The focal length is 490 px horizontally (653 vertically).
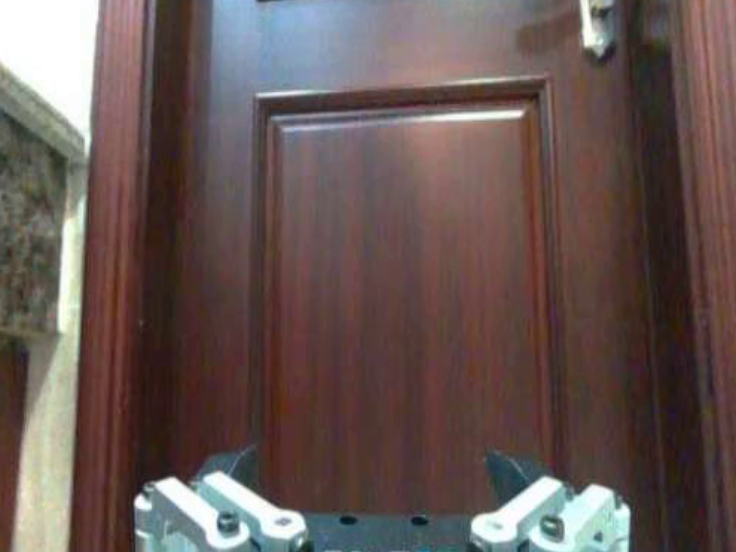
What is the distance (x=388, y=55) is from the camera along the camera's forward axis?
760 mm

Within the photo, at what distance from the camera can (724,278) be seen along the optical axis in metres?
0.566

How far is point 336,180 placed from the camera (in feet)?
2.410

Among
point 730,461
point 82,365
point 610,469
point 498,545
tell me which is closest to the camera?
point 498,545

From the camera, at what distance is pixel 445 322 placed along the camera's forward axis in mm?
695

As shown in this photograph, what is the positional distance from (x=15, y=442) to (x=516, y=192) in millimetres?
721

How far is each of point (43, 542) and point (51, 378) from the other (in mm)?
153

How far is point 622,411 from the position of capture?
0.661 m

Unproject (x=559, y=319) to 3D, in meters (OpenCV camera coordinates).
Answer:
(0.270, 0.046, 0.686)

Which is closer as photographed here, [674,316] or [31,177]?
[31,177]

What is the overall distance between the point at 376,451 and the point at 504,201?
0.330 meters

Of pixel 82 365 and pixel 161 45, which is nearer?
pixel 82 365

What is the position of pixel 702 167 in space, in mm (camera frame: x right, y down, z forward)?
(401, -97, 592)

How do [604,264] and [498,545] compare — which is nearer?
[498,545]

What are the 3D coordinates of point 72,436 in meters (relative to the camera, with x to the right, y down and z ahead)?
(-0.378, 0.154, 0.589)

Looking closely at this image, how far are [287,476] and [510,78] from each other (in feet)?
1.819

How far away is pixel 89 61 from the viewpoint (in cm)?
65.7

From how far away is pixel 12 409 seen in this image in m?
0.573

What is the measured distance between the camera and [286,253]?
721 mm

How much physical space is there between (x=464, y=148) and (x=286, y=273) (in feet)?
0.992

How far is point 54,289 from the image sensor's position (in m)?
0.601

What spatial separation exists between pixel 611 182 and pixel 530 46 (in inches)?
7.71

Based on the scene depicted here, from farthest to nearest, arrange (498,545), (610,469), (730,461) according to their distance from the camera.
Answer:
(610,469) → (730,461) → (498,545)
